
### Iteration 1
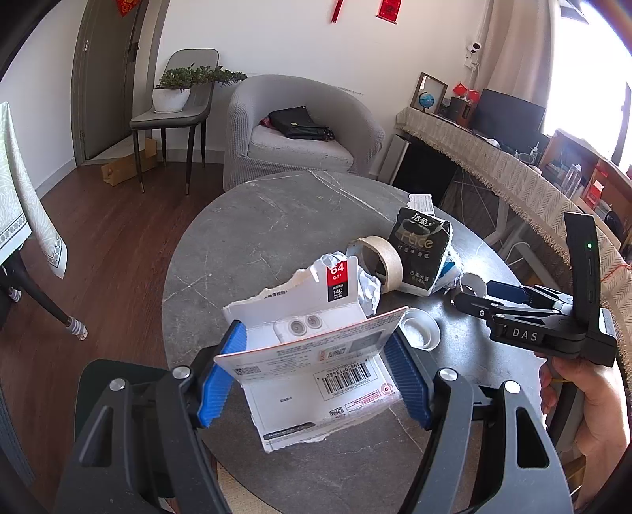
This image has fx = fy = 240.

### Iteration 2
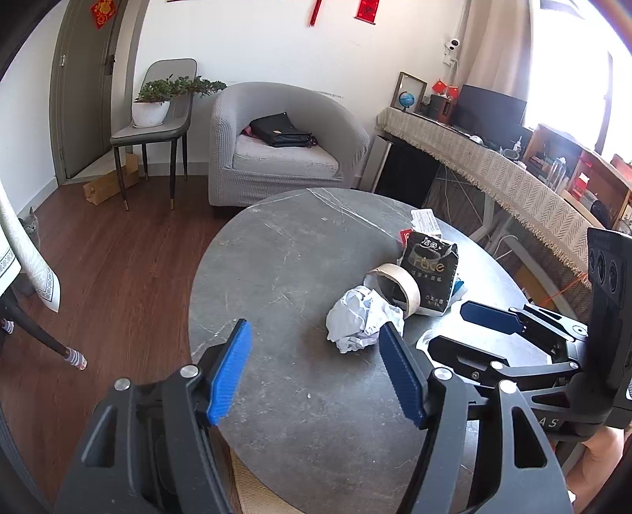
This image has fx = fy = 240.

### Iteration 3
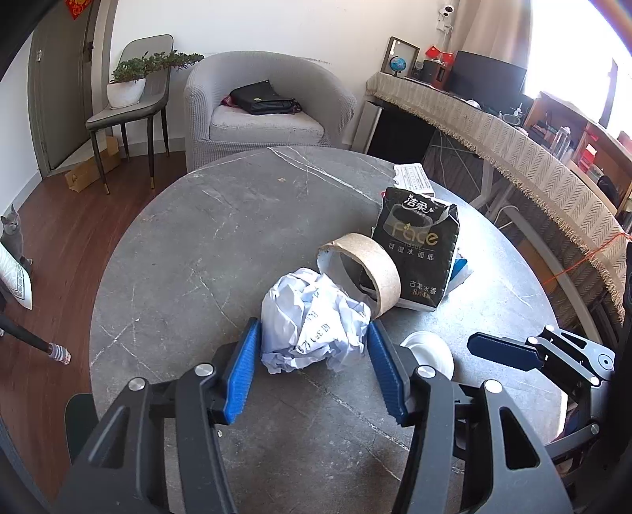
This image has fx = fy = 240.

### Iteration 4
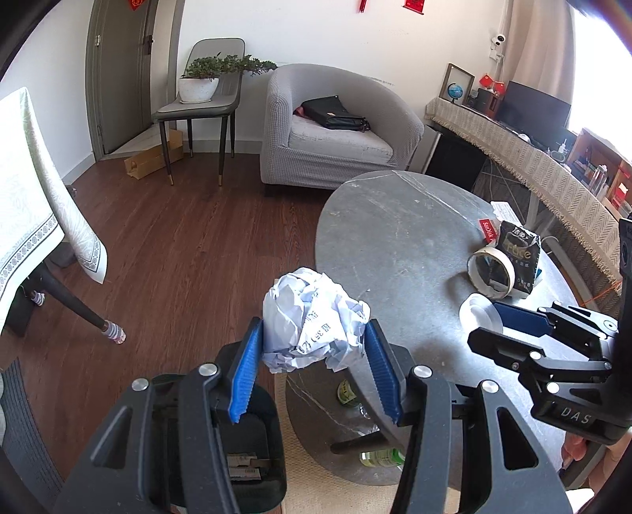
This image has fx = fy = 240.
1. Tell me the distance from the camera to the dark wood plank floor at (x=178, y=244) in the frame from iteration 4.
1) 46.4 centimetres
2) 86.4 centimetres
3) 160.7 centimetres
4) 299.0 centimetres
2
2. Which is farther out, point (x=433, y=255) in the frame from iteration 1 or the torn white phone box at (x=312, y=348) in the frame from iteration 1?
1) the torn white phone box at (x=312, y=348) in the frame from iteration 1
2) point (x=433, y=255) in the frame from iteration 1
2
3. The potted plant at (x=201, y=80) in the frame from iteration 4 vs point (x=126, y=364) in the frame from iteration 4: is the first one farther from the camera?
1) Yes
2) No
1
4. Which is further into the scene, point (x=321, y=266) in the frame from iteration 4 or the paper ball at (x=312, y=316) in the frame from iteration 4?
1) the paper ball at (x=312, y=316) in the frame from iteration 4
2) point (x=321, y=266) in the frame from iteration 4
2
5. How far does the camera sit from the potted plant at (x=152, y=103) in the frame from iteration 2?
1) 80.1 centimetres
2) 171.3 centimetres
1
